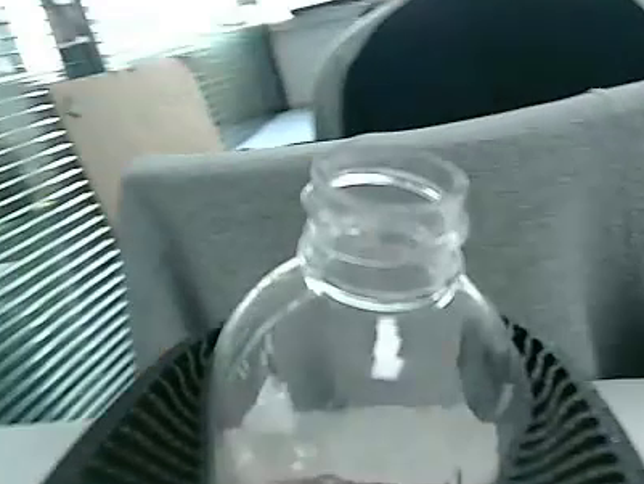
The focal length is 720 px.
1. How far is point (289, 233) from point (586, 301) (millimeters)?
213 millimeters
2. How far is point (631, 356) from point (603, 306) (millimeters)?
50 millimeters
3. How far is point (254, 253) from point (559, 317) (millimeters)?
221 millimeters
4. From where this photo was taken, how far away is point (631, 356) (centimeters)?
51.2 centimeters
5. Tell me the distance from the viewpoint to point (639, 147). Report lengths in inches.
17.7 inches
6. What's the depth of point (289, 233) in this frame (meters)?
0.506 meters
